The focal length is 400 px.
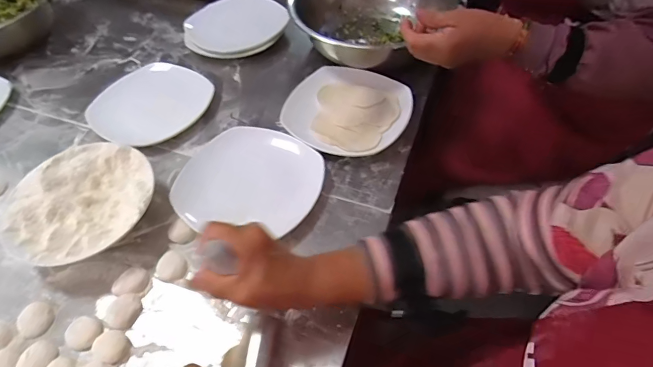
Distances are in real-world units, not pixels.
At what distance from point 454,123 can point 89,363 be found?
2.012ft

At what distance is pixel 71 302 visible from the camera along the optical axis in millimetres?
436

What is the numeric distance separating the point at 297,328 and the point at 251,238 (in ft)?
0.423

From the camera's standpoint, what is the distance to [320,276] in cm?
37.5

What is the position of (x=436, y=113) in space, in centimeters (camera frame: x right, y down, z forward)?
(18.4, -12.0, 67.9)

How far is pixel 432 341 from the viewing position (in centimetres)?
45.8

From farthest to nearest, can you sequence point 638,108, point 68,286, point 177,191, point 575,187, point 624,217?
point 638,108
point 177,191
point 68,286
point 575,187
point 624,217

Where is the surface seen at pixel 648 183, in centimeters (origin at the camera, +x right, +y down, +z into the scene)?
(21.4, 0.0, 27.6)

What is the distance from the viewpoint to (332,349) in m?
0.408

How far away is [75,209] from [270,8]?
545 millimetres

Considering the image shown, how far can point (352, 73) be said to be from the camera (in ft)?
2.156

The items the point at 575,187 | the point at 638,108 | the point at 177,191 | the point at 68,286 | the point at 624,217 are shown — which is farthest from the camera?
the point at 638,108

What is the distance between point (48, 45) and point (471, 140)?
83.6 centimetres

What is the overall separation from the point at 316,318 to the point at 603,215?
27.3 centimetres

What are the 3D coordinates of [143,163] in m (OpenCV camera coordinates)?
(-0.237, -0.026, 0.497)

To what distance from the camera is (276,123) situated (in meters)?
0.610

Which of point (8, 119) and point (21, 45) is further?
point (21, 45)

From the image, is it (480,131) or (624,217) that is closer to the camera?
(624,217)

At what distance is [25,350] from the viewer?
395mm

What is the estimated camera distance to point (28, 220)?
0.450 meters

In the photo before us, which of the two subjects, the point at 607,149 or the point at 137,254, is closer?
the point at 137,254

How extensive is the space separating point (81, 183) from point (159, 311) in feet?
0.652

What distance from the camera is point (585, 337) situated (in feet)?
0.872
